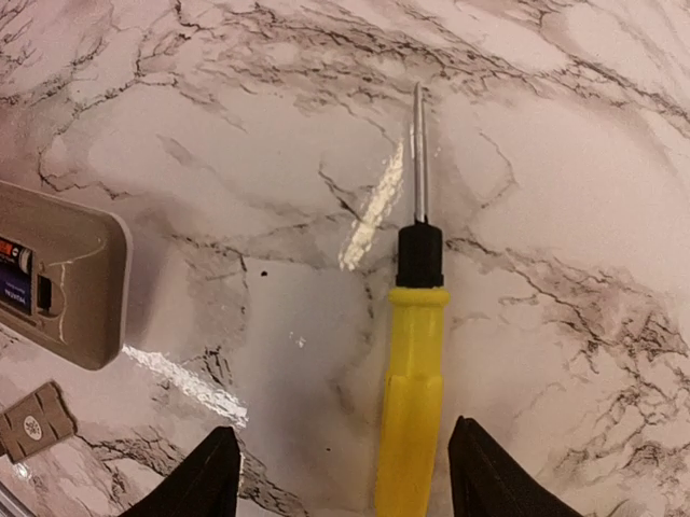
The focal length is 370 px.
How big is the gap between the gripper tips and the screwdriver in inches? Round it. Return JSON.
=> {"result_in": 2}
